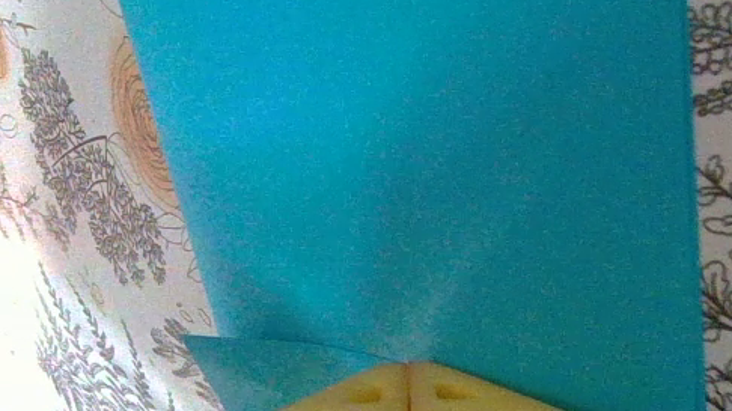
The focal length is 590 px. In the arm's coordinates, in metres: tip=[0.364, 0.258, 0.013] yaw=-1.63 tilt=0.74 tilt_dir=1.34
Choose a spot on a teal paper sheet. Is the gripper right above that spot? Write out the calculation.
Teal paper sheet: at (405, 15)
Where the gripper would land: (414, 387)
Error right in the image ≈ 0.001 m
Error up in the image ≈ 0.058 m
Image right, in the arm's axes = (cos(yaw), sin(yaw)) = (cos(-1.63), sin(-1.63)) = (-0.059, -0.998)
Image up, in the arm's axes = (-sin(yaw), cos(yaw)) = (0.998, -0.059)
Move = error right × image right + error up × image up = 0.001 × (-0.059, -0.998) + 0.058 × (0.998, -0.059) = (0.058, -0.004) m
Target = tip + move = (0.364, 0.258) + (0.058, -0.004) = (0.422, 0.254) m
Distance to move = √(0.058² + (-0.004)²) = 0.058 m
Lined up (within 0.02 m)? 0.058 ≥ 0.02, so no
